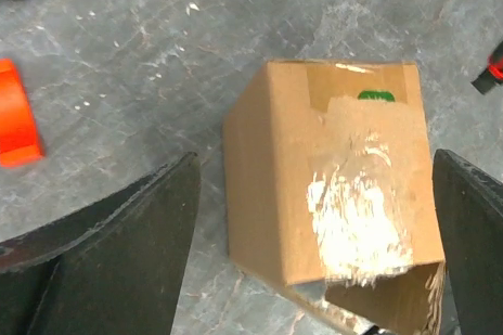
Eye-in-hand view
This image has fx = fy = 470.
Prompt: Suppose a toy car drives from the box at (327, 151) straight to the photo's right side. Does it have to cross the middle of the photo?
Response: No.

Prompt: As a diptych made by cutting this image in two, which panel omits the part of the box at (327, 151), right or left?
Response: Left.

